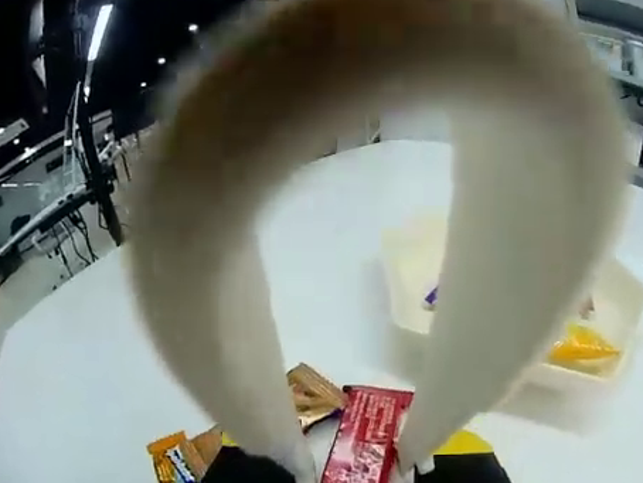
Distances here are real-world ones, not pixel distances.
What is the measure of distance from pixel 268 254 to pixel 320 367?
0.577 ft

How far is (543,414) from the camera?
0.107 metres

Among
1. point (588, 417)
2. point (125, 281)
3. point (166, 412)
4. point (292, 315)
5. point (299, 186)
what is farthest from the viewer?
point (299, 186)

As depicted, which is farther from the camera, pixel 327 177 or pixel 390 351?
pixel 327 177

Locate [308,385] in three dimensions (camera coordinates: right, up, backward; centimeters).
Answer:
(-0.8, -7.5, -14.3)

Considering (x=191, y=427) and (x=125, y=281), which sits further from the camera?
(x=125, y=281)

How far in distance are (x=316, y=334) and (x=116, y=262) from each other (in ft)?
1.267

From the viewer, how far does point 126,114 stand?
2070 mm

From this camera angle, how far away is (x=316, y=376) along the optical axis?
15.0 centimetres

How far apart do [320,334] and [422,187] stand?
0.354 m

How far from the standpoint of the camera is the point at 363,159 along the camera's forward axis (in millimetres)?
729

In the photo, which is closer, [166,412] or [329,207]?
[166,412]

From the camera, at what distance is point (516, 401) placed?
0.120 meters

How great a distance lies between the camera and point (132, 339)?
223 mm

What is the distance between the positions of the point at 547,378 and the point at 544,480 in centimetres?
5.9

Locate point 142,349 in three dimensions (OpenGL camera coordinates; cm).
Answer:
(-15.6, -8.4, -21.0)

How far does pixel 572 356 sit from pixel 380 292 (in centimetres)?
15.4

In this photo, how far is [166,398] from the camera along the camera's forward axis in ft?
0.529

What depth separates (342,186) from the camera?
0.528m

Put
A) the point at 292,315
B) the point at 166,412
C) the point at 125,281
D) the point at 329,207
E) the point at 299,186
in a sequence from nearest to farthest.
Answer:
the point at 166,412 < the point at 292,315 < the point at 125,281 < the point at 329,207 < the point at 299,186

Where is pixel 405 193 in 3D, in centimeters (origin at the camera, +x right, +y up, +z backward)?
(12.9, 7.7, -44.8)

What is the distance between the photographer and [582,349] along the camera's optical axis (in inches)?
4.06

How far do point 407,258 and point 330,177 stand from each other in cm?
38.7
